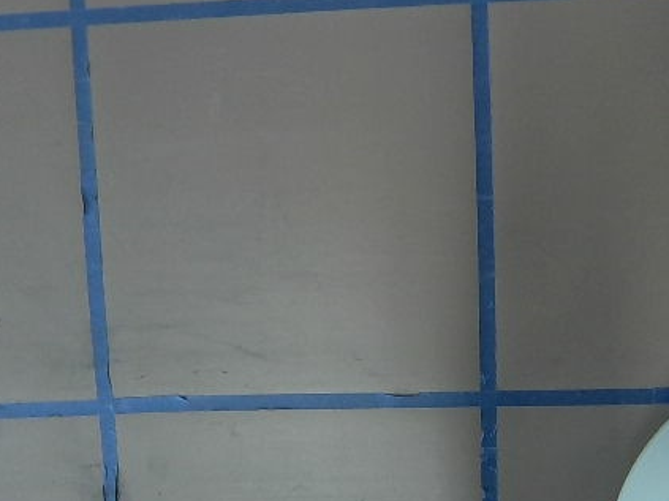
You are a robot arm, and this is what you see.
(1) What is the distance between the camera and pixel (620, 64)? Use cm. Number only.
Solution: 41.9
(2) What is the true 3D distance from pixel (587, 195) to pixel (196, 493)? Use cm. Number only.
Solution: 30.3
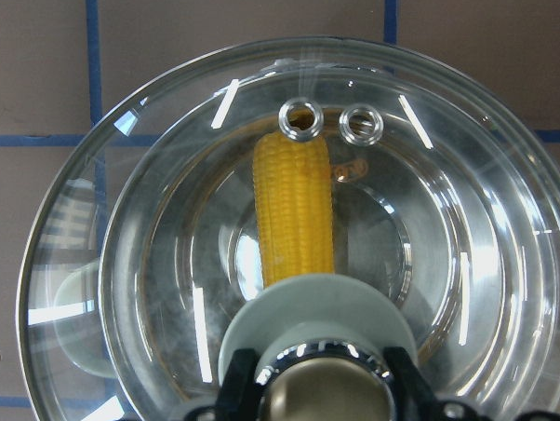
(3) What is the distance between the camera and pixel (461, 254)? Use cm. Number only.
Solution: 25.4
(4) What is the true 3D distance from pixel (233, 10) to pixel (297, 391)? Use cm. Number only.
Solution: 30.6
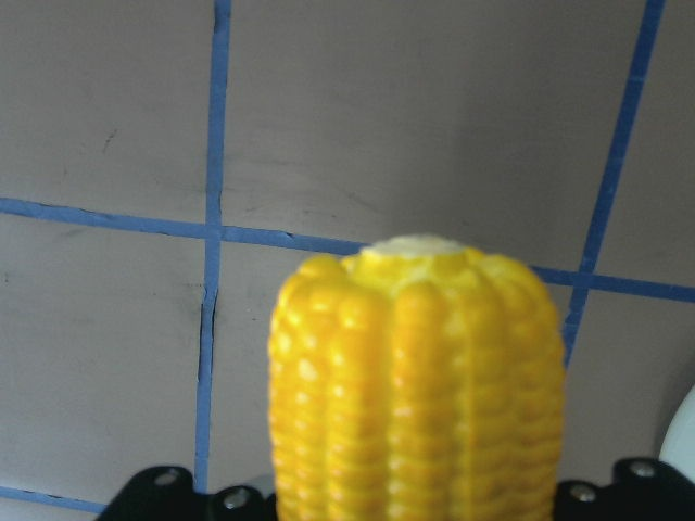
(5) What is the distance between the camera and pixel (122, 413)? Use cm. Number only.
Solution: 37.1
(6) What is the true 3D distance from pixel (217, 445) to pixel (226, 103)? Use cm. Number only.
Solution: 24.4
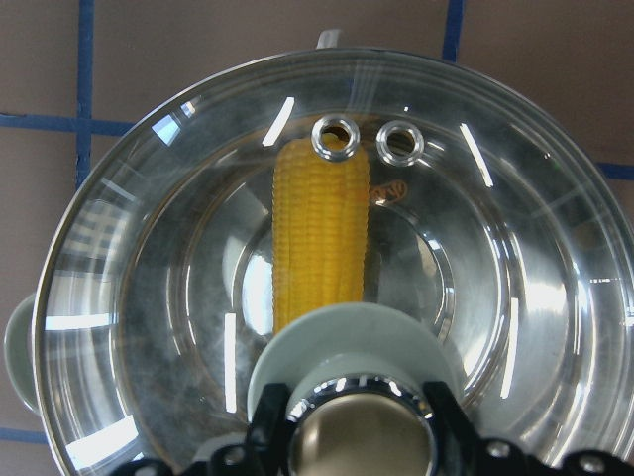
(7) What is the distance between the camera and pixel (456, 434)? Use cm. Number only.
Solution: 12.0
(8) What is the true 3D distance from pixel (273, 39) to pixel (331, 343)? Use cm. Number only.
Solution: 22.2
